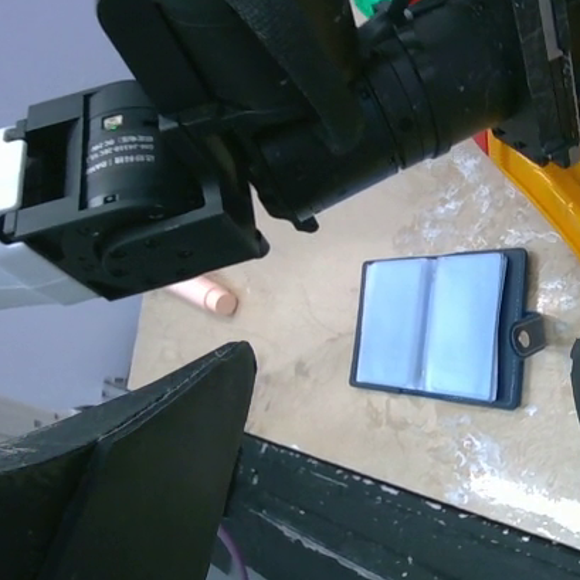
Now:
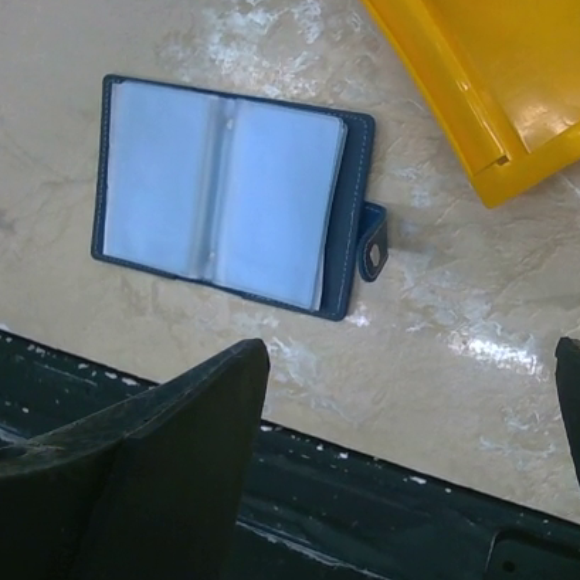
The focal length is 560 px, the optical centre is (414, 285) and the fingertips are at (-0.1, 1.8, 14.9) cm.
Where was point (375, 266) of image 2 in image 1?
[525, 347]
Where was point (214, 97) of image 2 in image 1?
[424, 259]
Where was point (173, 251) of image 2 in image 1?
[399, 371]
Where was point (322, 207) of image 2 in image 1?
[493, 319]
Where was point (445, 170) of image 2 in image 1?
out of view
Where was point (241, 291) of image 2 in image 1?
[442, 394]
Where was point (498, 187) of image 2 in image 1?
out of view
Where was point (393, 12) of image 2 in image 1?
[519, 172]
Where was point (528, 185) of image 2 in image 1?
out of view
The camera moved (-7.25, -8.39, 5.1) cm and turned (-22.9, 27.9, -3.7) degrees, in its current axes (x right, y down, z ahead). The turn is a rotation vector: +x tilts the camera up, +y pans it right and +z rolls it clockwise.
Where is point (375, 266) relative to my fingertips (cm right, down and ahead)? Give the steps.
Same point in image 1: (525, 347)
Lens distortion: small
Corrected for the turn = (525, 347) rotated by (22.9, -27.9, 3.7) degrees = (245, 110)
Disparity in y = 110 − 266 = -156 px
Pixels from centre = 110 − 285 = -175 px
Depth = (focal length × move down − pixels from centre × move ahead) ÷ disparity = (560 × (-8.39) − (-175) × 5.1) ÷ (-156) = (-4698.4 − (-892.5)) ÷ (-156) = -3805.9 ÷ (-156) = 24.4 cm
Right of the camera = (x − centre x) × depth ÷ focal length = (375 − 414) × 24.4 ÷ 560 = -1.7 cm
Down from the camera = (y − centre y) × depth ÷ focal length = (266 − 285) × 24.4 ÷ 560 = -0.8 cm
From the fingertips = (right, down, depth) − fingertips = (-1.7, -0.8, 24.4) − (-0.1, 1.8, 14.9) = (-1.6, -2.6, 9.5) cm
Between the fingers? no
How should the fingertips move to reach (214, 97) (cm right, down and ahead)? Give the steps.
Same point in image 1: (424, 259)
Lens distortion: small
Corrected for the turn = (424, 259) rotated by (22.9, -27.9, 3.7) degrees = (120, -18)
Disparity in y = -18 − 97 = -115 px
Pixels from centre = -18 − 285 = -303 px
Depth = (focal length × move down − pixels from centre × move ahead) ÷ disparity = (560 × (-8.39) − (-303) × 5.1) ÷ (-115) = (-4698.4 − (-1545.3)) ÷ (-115) = -3153.1 ÷ (-115) = 27.4 cm
Right of the camera = (x − centre x) × depth ÷ focal length = (214 − 414) × 27.4 ÷ 560 = -9.8 cm
Down from the camera = (y − centre y) × depth ÷ focal length = (97 − 285) × 27.4 ÷ 560 = -9.2 cm
From the fingertips = (right, down, depth) − fingertips = (-9.8, -9.2, 27.4) − (-0.1, 1.8, 14.9) = (-9.7, -11.0, 12.5) cm
Between the fingers? no
